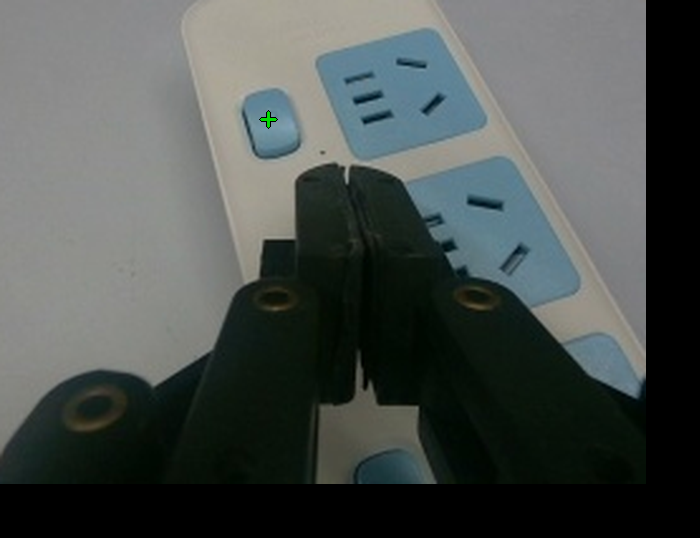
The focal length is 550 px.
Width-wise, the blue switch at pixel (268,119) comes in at 1.2 centimetres.
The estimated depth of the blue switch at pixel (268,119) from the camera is 13.1 centimetres.
